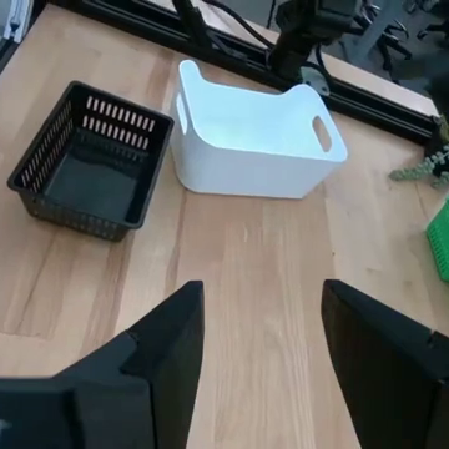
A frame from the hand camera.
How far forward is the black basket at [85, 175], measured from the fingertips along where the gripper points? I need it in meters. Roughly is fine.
0.31 m
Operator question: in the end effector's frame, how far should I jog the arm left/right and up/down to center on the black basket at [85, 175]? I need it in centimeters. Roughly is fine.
16 cm to the left, 4 cm down
